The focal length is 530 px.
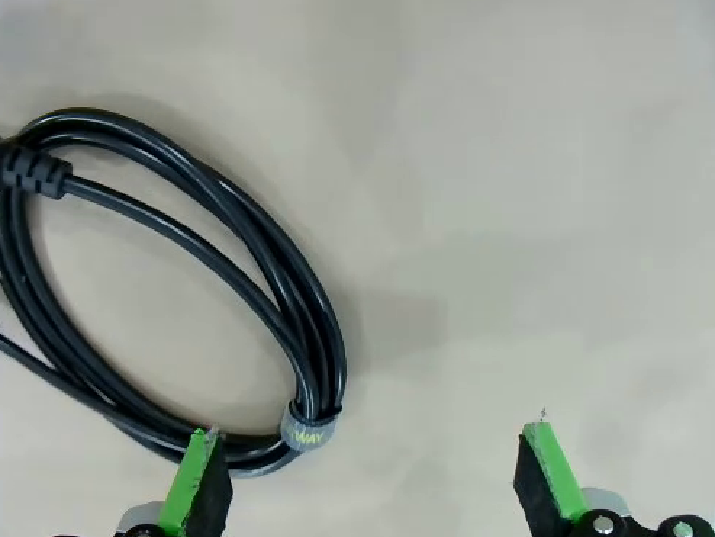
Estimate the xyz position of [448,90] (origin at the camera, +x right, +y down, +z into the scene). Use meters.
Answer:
(0.029, -0.057, 0.159)

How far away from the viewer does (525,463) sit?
0.12 metres

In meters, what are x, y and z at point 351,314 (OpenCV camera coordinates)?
(-0.002, 0.016, 0.183)

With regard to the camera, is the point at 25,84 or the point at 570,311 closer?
the point at 25,84

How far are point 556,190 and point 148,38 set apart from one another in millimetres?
144

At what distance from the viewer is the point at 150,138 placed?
0.15 metres

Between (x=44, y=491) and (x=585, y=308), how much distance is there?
0.26 meters

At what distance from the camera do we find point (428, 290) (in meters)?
0.18

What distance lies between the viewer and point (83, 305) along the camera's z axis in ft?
0.58

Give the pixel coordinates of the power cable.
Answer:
[324, 340]

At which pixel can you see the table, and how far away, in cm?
(563, 164), 16.8 cm

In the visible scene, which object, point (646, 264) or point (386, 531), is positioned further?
point (386, 531)

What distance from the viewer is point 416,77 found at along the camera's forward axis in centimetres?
15.8

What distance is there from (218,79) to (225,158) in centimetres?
2.6

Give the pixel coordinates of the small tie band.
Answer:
(312, 433)

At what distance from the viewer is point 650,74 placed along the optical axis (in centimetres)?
15.7

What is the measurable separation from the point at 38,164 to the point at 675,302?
23.5 centimetres

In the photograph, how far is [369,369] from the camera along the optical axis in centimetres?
19.0

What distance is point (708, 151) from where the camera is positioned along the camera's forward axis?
0.545ft

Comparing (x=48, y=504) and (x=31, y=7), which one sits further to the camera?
(x=48, y=504)
